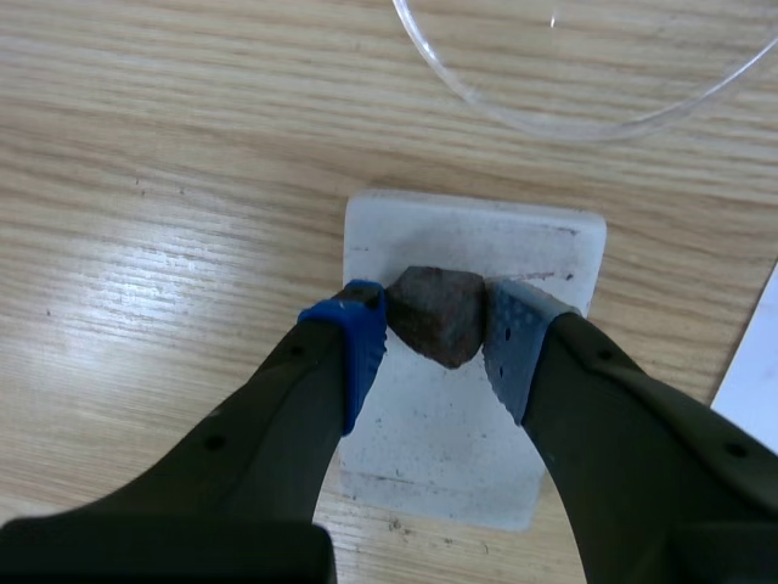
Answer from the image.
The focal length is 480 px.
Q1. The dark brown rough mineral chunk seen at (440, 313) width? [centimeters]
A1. 2.8

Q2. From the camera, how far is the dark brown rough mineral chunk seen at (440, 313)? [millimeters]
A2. 129

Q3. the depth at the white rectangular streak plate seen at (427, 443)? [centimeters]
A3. 14.2

